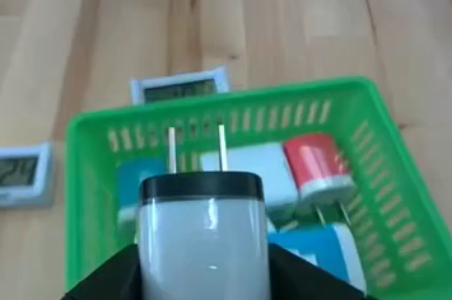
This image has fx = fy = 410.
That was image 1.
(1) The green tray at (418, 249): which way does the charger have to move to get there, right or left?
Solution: right
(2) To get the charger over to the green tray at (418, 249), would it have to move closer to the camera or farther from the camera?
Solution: farther
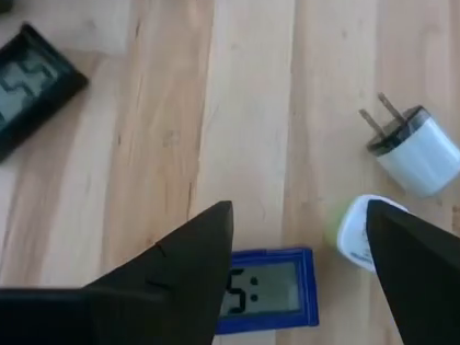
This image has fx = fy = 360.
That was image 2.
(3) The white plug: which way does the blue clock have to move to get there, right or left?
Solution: right
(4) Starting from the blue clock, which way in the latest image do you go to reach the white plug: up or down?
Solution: up
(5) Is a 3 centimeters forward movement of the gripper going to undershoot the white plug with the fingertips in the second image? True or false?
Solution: true
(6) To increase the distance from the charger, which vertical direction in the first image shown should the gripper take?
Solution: down
